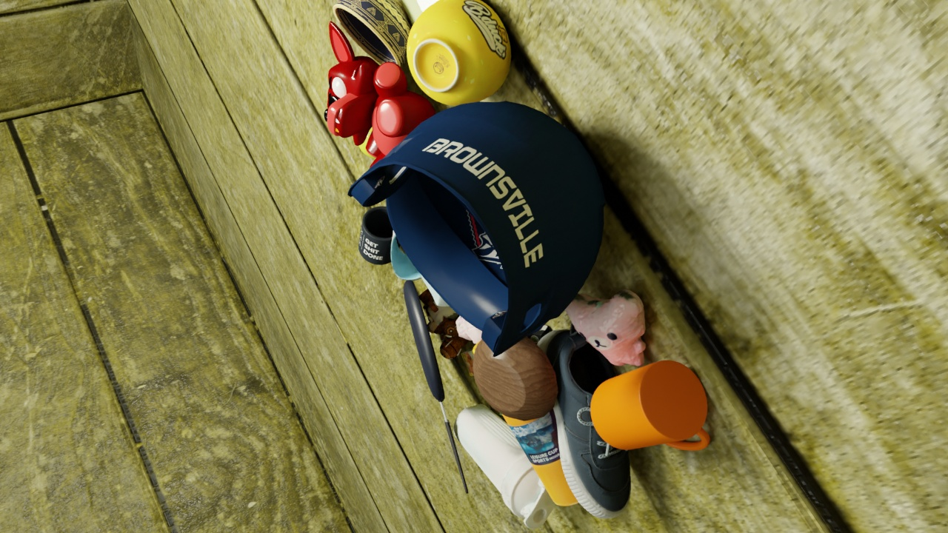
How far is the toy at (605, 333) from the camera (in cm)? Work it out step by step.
Edge pixels: (565, 311), (645, 311)
Actual size across the view ≈ 8.5 cm
Size in pixels = 645 - 565 = 80 px
Focal length ≈ 680 px
Distance from the camera = focal length × actual size / size in pixels = 680 × 8.5 / 80 = 72.2 cm
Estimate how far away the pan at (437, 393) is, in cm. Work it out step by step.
Edge pixels: (412, 282), (464, 491)
Actual size across the view ≈ 34.5 cm
Size in pixels = √((464 - 412)² + (491 - 282)²) = 215 px
Distance from the camera = focal length × actual size / size in pixels = 680 × 34.5 / 215 = 109.1 cm
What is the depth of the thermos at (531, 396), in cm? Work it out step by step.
Edge pixels: (482, 341), (565, 506)
Actual size across the view ≈ 23.5 cm
Size in pixels = √((565 - 482)² + (506 - 341)²) = 185 px
Distance from the camera = focal length × actual size / size in pixels = 680 × 23.5 / 185 = 86.4 cm
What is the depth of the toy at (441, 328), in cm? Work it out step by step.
Edge pixels: (427, 289), (458, 356)
Actual size across the view ≈ 11.7 cm
Size in pixels = √((458 - 427)² + (356 - 289)²) = 74 px
Distance from the camera = focal length × actual size / size in pixels = 680 × 11.7 / 74 = 107.5 cm
